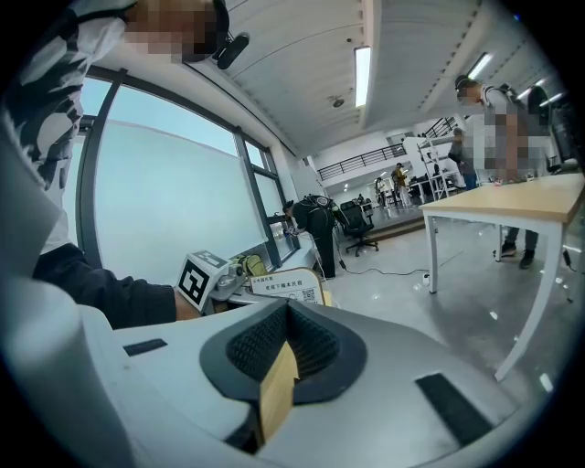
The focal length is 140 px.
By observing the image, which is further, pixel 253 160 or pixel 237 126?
pixel 253 160

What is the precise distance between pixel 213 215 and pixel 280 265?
41.10 inches

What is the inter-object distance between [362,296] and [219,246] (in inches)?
56.93

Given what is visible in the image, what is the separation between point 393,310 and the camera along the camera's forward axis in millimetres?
876

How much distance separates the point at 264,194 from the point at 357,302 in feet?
6.195

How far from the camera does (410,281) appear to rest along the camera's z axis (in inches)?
42.25

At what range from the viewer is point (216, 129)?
1.438 metres

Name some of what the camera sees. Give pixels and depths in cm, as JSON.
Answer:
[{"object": "card stand", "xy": [287, 283], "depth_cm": 21.0}]

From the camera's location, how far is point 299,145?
3.261 meters

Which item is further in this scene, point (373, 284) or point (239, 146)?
point (239, 146)

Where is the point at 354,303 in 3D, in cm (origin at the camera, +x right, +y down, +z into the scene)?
(62.0, 66.8, 117.2)

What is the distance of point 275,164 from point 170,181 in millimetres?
2083

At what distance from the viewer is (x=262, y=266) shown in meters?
1.203

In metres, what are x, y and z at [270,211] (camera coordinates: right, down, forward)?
(-0.301, -0.339, 2.115)

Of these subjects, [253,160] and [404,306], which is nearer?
[404,306]

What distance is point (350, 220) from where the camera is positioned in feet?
8.695

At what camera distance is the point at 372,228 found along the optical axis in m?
2.233

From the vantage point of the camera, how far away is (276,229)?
2.199 meters
